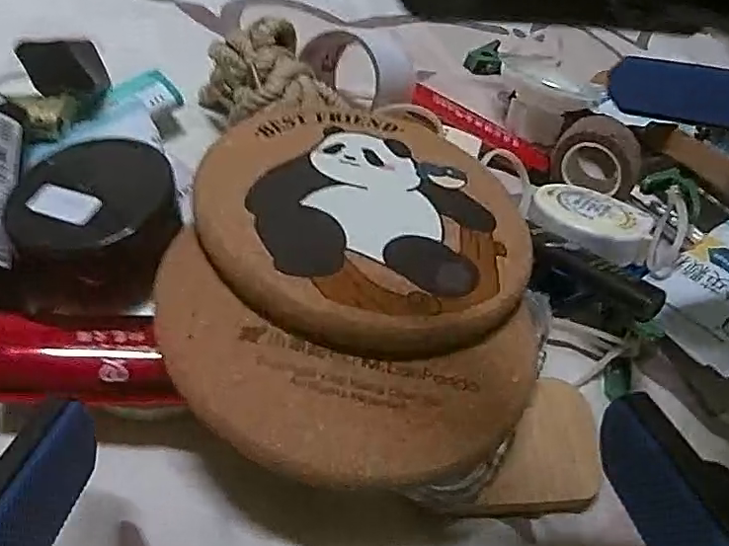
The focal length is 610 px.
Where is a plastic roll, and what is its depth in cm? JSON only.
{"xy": [598, 152], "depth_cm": 26.5}
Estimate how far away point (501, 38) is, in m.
0.395
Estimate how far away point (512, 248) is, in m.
0.166
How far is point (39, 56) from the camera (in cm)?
18.9
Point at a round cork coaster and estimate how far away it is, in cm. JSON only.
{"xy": [357, 228], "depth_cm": 15.7}
